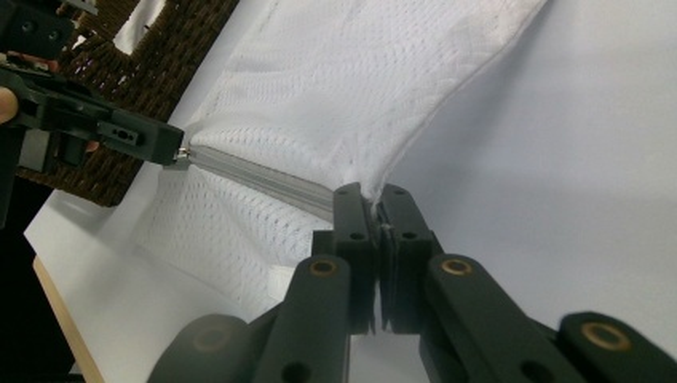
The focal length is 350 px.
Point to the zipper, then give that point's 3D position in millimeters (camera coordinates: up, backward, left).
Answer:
[256, 176], at (10, -202, 47)

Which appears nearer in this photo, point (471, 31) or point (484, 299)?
point (484, 299)

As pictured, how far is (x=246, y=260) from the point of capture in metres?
0.201

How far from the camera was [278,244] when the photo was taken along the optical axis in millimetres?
179

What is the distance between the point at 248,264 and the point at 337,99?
114 mm

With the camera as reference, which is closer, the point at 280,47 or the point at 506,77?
the point at 506,77

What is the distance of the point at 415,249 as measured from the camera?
7.8 centimetres

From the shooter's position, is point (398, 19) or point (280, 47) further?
point (280, 47)

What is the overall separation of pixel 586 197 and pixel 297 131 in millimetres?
152

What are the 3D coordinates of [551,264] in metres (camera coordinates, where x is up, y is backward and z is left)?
(-0.024, -0.115, -0.072)

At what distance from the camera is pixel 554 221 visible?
12.0 centimetres

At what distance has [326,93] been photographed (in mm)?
229

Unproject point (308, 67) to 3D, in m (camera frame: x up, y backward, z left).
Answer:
(0.094, -0.260, 0.021)

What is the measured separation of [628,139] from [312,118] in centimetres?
15.8

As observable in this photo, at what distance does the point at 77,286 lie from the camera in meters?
0.337

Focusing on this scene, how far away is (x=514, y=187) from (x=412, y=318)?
0.080m

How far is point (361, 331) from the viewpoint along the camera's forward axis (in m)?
0.080

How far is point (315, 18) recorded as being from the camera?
0.291 meters
